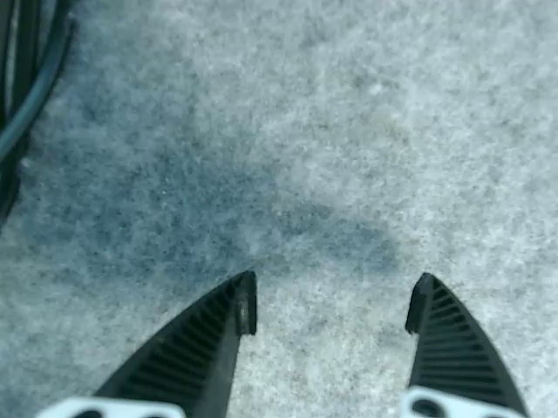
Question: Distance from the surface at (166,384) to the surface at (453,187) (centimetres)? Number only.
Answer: 10.8

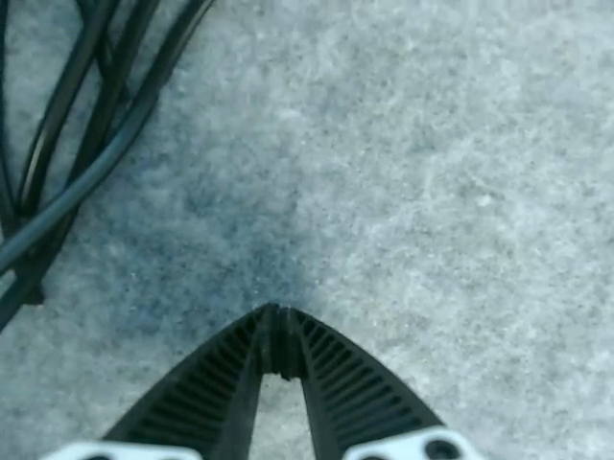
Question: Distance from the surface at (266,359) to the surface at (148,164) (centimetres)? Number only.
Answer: 6.6

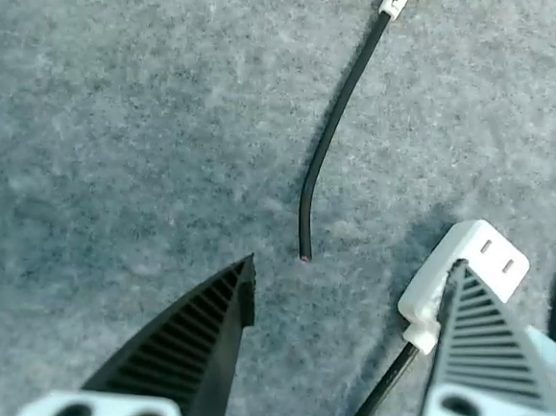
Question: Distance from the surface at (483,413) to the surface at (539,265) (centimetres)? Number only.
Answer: 12.8

